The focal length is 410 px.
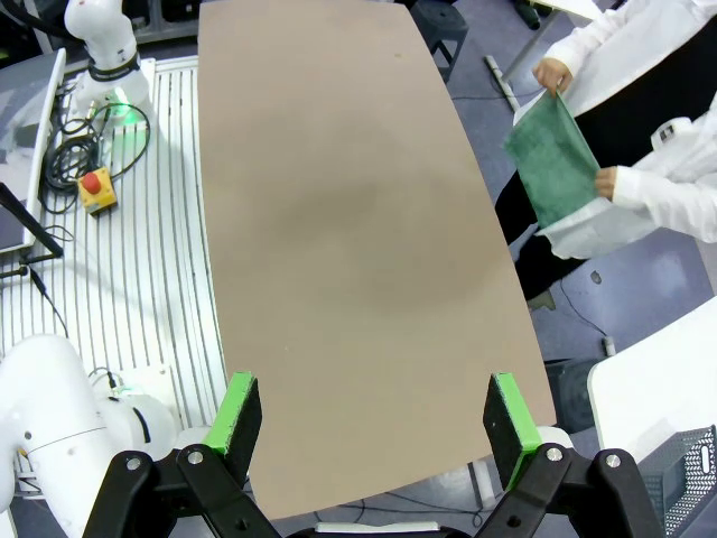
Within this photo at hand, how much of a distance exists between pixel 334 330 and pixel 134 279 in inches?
17.17

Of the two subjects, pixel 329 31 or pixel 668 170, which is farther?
pixel 329 31

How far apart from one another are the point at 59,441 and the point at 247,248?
17.94 inches

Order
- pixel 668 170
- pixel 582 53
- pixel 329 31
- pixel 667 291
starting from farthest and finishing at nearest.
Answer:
1. pixel 667 291
2. pixel 329 31
3. pixel 582 53
4. pixel 668 170

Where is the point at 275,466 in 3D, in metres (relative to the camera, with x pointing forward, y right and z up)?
(0.587, -0.135, -0.298)

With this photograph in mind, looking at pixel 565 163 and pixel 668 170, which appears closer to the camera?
pixel 668 170

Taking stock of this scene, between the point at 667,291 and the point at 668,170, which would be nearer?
the point at 668,170

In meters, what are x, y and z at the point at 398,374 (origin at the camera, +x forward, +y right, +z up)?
(0.686, 0.066, -0.166)

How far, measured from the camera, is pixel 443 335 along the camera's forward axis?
73.0cm

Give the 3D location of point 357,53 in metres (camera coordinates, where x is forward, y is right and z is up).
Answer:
(0.903, -0.006, 0.562)

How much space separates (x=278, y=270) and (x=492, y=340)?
1.392 ft

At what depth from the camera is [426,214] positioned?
80.0cm

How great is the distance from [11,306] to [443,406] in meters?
0.93

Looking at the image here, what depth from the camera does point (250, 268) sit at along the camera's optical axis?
679 millimetres

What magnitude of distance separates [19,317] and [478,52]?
114.35 inches

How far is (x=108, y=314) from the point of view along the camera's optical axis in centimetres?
71.3

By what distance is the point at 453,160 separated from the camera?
86.5 cm

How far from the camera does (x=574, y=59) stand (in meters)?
0.75

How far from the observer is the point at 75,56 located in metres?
1.67

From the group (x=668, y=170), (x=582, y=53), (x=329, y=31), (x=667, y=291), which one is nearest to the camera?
(x=668, y=170)

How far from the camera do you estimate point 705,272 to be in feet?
8.03

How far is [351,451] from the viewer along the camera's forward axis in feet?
2.05

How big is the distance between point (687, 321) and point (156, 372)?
142.5cm
